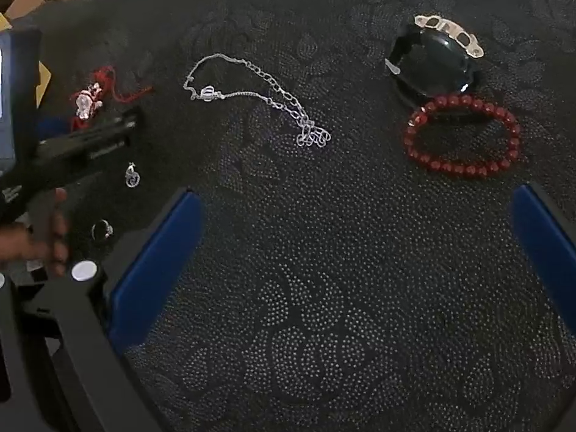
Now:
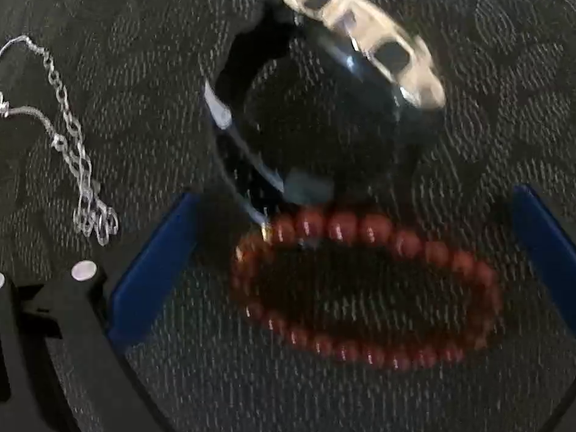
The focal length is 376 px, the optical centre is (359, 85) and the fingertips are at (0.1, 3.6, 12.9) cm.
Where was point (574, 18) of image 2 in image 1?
[546, 26]
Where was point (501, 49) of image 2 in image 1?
[507, 44]
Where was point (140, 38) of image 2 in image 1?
[319, 51]
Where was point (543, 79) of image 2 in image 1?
[529, 55]
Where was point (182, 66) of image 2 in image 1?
[352, 62]
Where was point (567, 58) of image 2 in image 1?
[542, 45]
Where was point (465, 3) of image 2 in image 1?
[487, 24]
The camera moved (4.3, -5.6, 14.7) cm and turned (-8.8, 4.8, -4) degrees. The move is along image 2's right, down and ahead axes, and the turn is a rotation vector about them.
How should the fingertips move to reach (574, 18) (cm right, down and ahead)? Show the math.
In image 1: (546, 26)
Lens distortion: too large to triangulate
Depth ≈ 15.0 cm
Right of the camera ≈ 9.9 cm
Down from the camera ≈ -3.1 cm
From the fingertips = (right, down, depth) - fingertips = (9.9, -3.1, 15.0) - (0.1, 3.6, 12.9) = (9.8, -6.7, 2.1) cm
Would closing now pinch that exact spot? no
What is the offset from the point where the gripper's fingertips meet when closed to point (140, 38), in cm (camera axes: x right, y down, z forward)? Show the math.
In image 1: (319, 51)
Lens distortion: too large to triangulate
Depth ≈ 14.4 cm
Right of the camera ≈ -9.6 cm
Down from the camera ≈ -2.1 cm
From the fingertips = (right, down, depth) - fingertips = (-9.6, -2.1, 14.4) - (0.1, 3.6, 12.9) = (-9.7, -5.7, 1.5) cm
Would closing now pinch that exact spot? no
